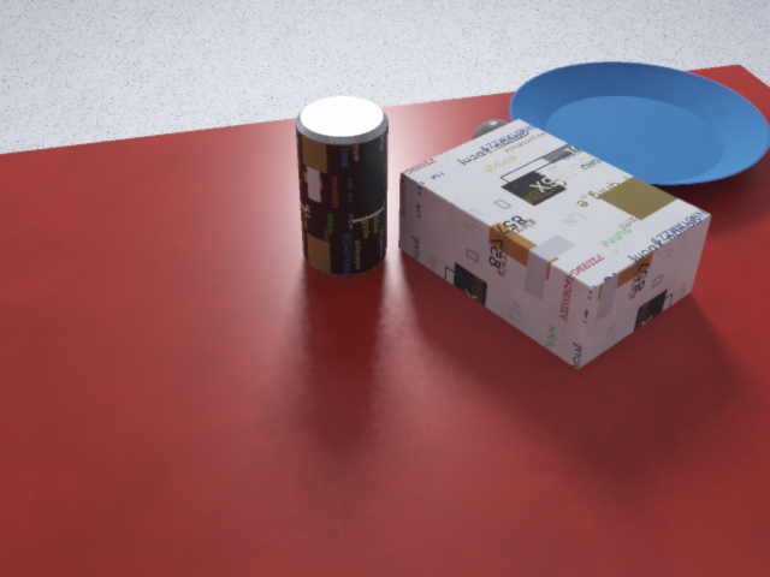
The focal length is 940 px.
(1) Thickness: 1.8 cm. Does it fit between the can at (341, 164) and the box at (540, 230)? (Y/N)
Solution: N
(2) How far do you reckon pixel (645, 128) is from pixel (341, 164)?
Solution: 37.5 cm
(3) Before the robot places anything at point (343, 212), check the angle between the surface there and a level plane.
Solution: 90°
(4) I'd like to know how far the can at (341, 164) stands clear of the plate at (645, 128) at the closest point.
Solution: 17.1 cm
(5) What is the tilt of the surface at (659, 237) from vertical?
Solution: 89°
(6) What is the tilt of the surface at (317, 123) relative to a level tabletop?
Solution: 0°
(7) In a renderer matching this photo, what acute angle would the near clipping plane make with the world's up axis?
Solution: 38°
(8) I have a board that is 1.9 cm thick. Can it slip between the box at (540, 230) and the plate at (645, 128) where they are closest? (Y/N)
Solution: Y
